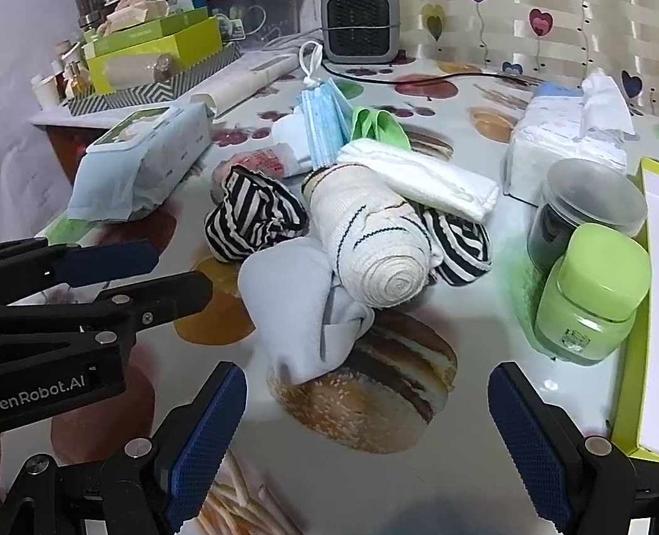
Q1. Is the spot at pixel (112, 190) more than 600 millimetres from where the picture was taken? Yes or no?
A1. No.

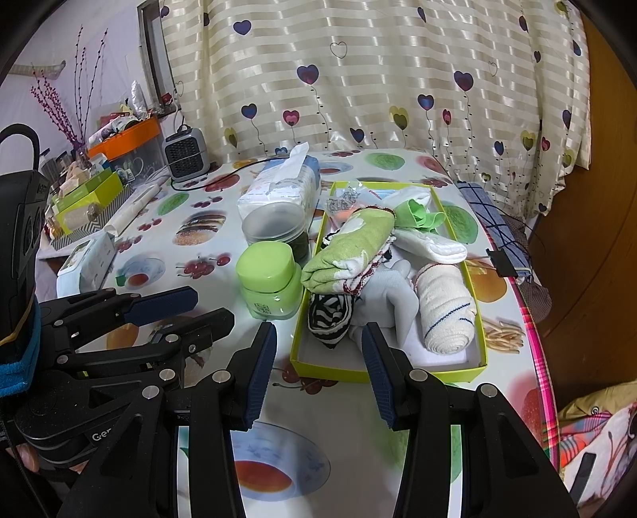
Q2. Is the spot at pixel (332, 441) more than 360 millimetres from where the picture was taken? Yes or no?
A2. No.

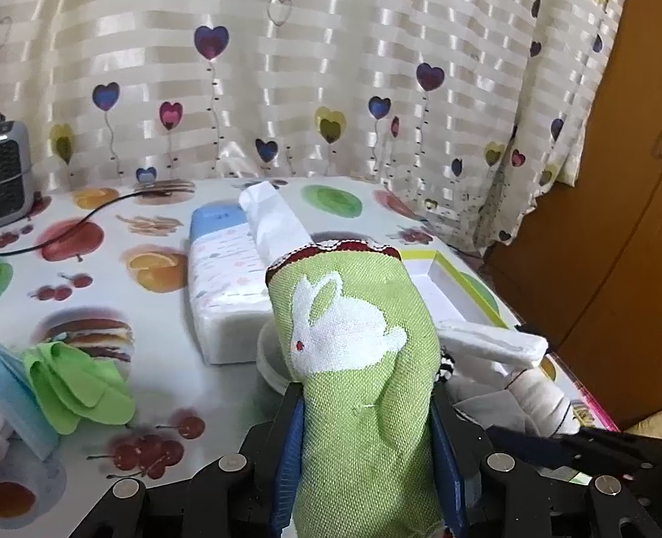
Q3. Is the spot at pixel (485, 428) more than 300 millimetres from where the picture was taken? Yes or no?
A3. No.

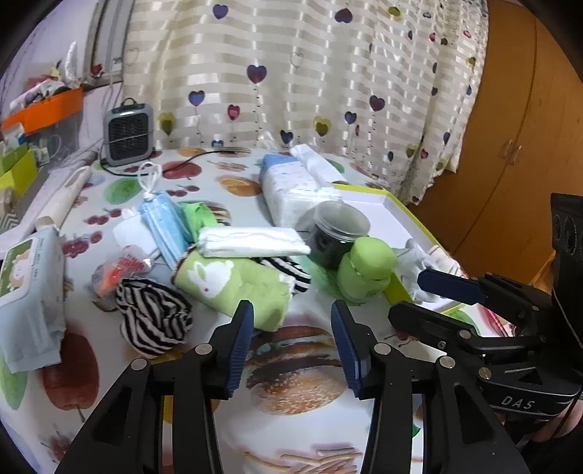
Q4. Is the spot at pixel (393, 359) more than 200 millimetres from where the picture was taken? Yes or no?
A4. No.

